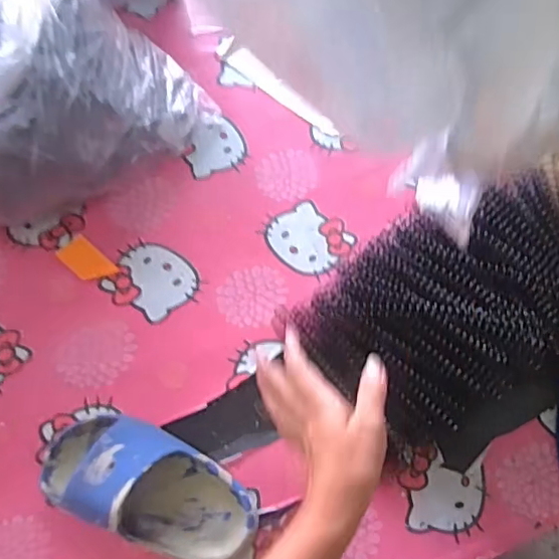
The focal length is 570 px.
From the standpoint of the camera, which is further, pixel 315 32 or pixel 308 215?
pixel 308 215

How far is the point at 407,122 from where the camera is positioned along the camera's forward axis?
0.26 metres

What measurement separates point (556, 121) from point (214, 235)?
401 millimetres

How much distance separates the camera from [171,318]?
567mm

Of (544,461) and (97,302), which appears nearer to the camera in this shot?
(544,461)

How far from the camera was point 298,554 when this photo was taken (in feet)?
1.16

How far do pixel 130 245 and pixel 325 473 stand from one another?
32.7 centimetres

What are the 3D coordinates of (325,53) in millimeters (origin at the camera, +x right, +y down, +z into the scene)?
(22, -96, 250)

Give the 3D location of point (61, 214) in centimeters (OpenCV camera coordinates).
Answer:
(-20.7, -6.2, 62.7)

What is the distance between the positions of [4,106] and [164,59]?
191 millimetres

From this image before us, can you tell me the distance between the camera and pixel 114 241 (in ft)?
1.98

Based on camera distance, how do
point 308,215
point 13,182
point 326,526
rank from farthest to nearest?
point 308,215 > point 13,182 > point 326,526

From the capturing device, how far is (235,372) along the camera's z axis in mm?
535

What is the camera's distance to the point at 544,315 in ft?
1.39

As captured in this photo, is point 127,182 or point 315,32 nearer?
point 315,32

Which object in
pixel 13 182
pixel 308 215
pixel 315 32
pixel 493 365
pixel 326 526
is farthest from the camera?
pixel 308 215

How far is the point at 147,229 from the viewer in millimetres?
611

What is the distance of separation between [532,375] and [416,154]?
0.31 meters

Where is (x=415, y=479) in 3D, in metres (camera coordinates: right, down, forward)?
(0.120, 0.172, 0.470)

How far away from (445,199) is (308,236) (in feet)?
0.98

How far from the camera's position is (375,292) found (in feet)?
1.60

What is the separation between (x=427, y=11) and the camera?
0.809ft

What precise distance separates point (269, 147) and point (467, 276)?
0.921 ft
